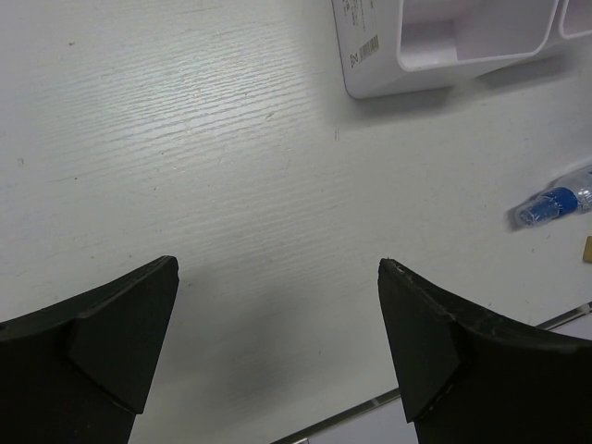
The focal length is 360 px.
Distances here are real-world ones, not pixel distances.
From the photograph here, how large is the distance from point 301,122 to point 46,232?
6.89 inches

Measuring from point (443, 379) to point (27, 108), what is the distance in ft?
0.82

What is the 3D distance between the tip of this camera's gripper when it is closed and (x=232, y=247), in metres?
0.10

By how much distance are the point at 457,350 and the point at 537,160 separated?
28.9 centimetres

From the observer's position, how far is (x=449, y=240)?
0.29 meters

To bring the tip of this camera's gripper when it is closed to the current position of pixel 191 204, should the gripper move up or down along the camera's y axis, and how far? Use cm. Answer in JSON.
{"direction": "up", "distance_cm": 3.0}

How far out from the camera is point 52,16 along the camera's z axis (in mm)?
208

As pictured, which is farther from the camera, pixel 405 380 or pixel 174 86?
pixel 174 86

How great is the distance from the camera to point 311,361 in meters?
0.27

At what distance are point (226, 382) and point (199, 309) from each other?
57 mm

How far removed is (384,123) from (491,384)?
0.22 meters

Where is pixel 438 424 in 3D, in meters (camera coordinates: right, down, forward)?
(0.037, 0.049, 0.089)

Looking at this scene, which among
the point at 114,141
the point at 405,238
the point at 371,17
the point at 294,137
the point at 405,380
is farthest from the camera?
the point at 405,238

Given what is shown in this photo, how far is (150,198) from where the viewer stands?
0.23 m

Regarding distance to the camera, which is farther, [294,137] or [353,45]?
[294,137]

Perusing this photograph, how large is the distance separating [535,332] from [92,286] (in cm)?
23.3

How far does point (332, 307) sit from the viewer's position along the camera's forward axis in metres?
0.27

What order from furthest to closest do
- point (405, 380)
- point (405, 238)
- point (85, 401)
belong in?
point (405, 238)
point (405, 380)
point (85, 401)

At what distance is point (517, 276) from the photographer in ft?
1.00

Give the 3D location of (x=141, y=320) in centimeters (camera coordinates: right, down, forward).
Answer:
(-4.7, 3.0, 11.6)

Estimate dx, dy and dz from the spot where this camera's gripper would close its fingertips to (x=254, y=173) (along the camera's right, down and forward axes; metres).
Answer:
(-0.017, -0.052, 0.094)

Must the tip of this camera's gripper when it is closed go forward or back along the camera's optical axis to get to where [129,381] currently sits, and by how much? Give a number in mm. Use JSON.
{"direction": "back", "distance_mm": 41}

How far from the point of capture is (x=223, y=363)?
0.25 meters

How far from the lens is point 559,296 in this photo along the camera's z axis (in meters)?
0.32

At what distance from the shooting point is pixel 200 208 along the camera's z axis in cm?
23.8

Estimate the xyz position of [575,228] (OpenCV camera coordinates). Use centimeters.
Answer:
(25.2, 0.3, 31.5)
